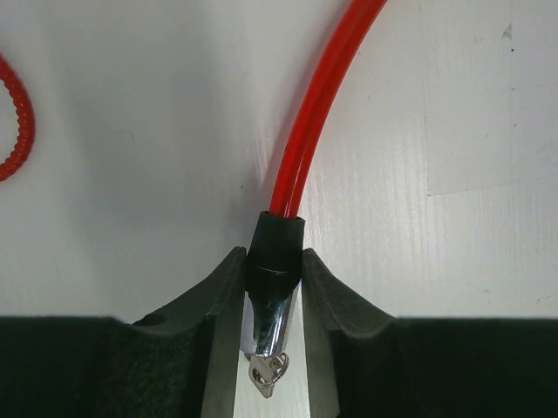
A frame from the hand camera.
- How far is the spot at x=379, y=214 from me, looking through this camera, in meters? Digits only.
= 0.170
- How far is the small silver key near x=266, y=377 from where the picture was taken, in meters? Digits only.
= 0.160
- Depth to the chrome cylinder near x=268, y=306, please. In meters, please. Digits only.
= 0.142
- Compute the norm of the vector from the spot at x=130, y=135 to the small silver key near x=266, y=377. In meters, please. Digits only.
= 0.126
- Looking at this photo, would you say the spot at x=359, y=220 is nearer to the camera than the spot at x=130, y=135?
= nope
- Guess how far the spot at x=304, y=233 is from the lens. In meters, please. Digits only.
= 0.165
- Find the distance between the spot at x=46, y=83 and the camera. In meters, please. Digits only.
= 0.137
